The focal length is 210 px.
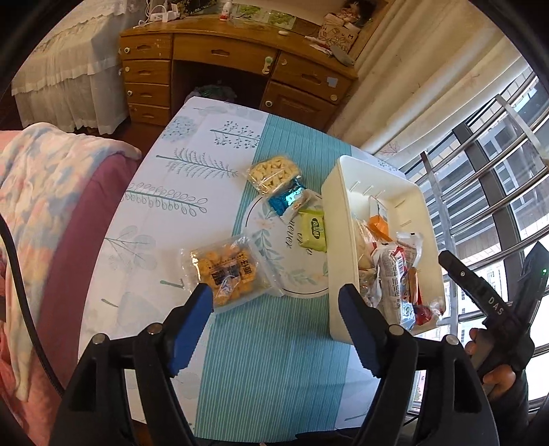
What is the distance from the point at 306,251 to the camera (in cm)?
35.7

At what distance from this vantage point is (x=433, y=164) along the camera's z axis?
56.3 cm

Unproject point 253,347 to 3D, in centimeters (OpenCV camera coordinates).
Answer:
(-2.6, 15.6, 25.7)

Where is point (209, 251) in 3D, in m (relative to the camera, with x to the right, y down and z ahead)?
(-0.087, 0.025, 0.279)

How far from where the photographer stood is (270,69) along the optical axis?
28.54 inches

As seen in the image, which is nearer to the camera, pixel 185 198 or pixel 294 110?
pixel 185 198

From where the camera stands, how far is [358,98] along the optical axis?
0.67m

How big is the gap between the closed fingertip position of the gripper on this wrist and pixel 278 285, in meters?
0.18

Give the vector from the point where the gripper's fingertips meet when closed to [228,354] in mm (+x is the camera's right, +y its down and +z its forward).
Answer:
(-59, 125, 111)

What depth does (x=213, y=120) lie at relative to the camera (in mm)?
421

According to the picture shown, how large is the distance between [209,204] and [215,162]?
0.313 ft

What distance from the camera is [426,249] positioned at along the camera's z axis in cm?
38.0

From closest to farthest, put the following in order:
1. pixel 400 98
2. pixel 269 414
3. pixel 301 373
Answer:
pixel 269 414
pixel 301 373
pixel 400 98

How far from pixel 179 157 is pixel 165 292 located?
239 mm

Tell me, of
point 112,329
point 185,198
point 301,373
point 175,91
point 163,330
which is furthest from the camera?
point 175,91

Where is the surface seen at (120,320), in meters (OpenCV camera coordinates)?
(-0.197, 0.114, 0.204)

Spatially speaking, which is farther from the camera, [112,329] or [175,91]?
[175,91]

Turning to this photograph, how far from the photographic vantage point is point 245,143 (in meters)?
0.42

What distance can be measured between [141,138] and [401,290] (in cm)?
145.9

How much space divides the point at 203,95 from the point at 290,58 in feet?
2.18

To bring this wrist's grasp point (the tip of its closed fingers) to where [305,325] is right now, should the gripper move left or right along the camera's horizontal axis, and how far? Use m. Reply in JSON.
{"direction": "right", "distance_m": 0.049}

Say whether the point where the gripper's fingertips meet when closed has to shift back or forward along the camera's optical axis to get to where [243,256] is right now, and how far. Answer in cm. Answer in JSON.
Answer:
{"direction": "forward", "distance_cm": 16.1}

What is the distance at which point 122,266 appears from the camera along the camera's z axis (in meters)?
0.23

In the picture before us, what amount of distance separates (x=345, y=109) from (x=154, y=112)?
1.03 m

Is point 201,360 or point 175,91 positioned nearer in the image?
point 201,360

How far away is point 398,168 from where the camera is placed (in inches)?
21.81

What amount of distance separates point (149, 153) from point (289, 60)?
2.429 ft
